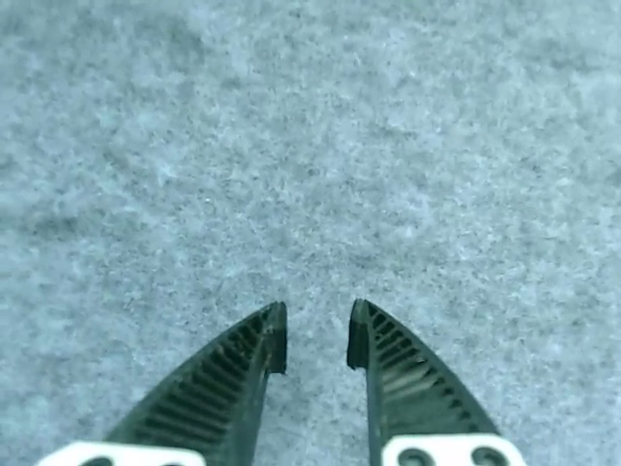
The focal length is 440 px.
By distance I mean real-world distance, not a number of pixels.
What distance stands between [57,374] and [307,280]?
0.077 metres

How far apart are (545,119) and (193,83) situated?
4.61 inches

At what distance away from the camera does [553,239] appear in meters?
0.142

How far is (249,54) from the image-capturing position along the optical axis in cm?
14.4

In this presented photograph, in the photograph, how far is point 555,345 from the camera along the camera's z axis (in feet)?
0.451

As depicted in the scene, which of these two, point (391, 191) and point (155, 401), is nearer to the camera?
point (155, 401)

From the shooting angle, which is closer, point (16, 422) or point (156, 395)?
point (156, 395)

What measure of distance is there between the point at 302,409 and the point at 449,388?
53 mm

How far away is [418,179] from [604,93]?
0.072m

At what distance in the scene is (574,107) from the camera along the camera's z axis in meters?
0.149

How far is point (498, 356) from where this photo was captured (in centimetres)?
13.5

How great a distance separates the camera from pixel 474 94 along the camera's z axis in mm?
147

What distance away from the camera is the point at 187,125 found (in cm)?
13.9

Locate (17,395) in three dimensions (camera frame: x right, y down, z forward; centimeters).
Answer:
(-8.7, 4.6, 12.5)

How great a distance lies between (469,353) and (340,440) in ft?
0.153

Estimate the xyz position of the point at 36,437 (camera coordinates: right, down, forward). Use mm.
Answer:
(-81, 58, 124)

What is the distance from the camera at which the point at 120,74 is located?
0.140 meters

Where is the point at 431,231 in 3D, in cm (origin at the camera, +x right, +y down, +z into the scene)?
(3.5, -0.1, 14.0)

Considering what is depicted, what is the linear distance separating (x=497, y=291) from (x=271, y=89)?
97 mm

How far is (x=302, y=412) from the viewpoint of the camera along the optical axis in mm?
129

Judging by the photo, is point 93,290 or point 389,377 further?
point 93,290
